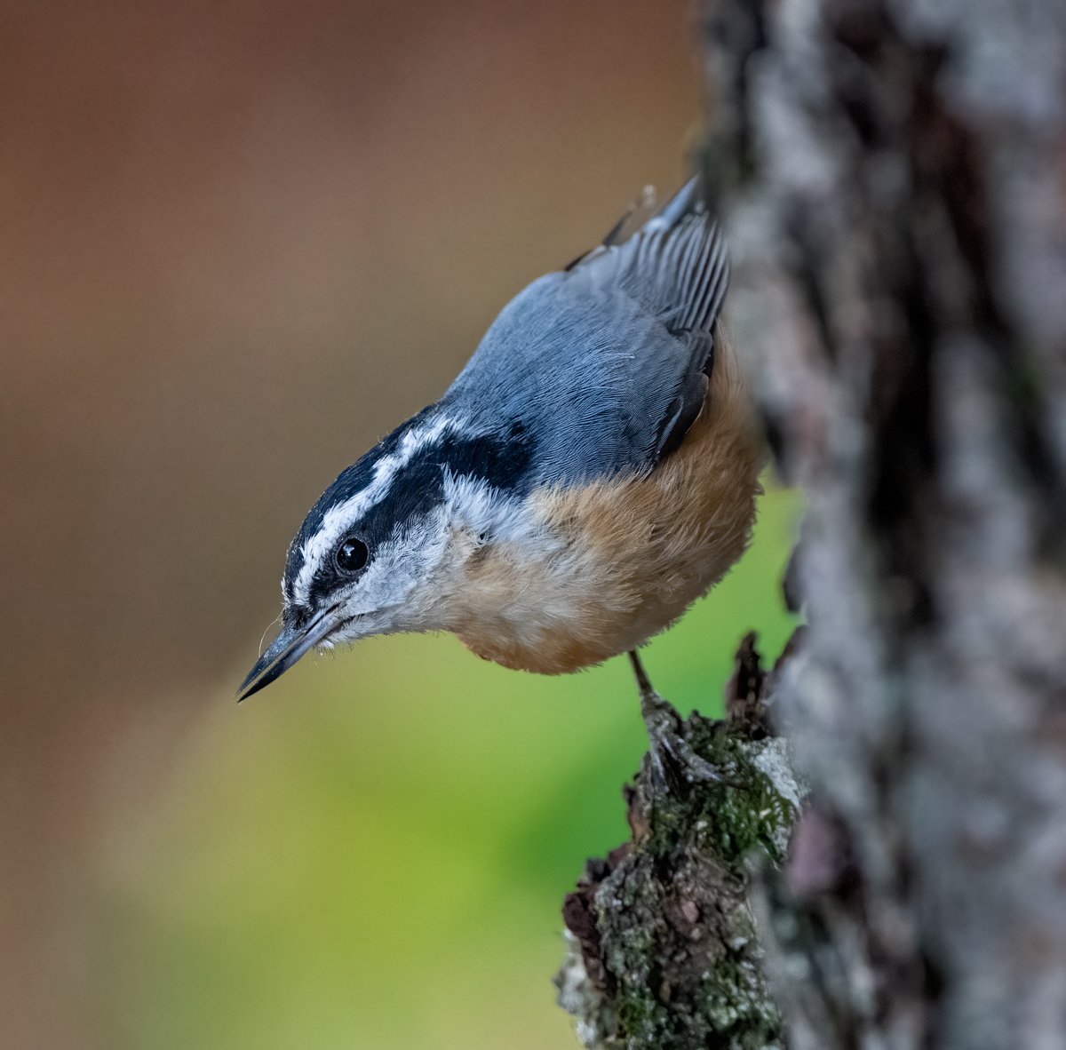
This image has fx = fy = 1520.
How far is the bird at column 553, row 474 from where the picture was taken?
203 millimetres or so.
